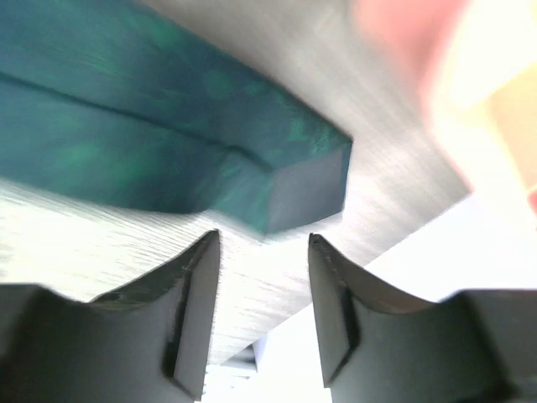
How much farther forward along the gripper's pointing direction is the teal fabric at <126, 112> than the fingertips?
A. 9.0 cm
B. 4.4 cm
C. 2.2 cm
B. 4.4 cm
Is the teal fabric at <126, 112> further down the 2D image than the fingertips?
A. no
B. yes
A. no
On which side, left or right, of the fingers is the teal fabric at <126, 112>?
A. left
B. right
A. left
